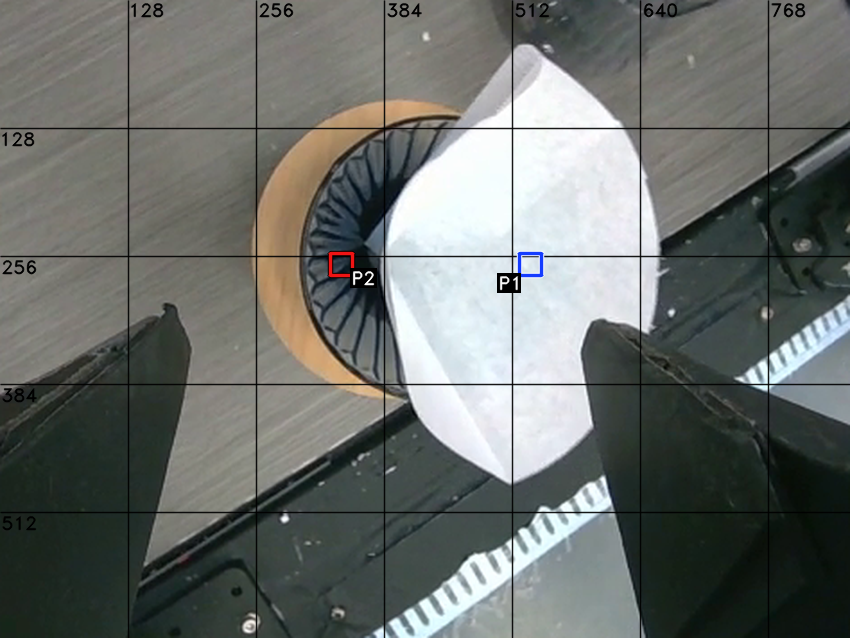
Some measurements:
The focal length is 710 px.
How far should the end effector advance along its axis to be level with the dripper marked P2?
Approximately 60 mm.
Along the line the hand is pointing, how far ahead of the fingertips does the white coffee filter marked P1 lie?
Approximately 47 mm.
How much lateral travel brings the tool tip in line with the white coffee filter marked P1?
40 mm right.
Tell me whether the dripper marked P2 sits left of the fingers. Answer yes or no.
Yes.
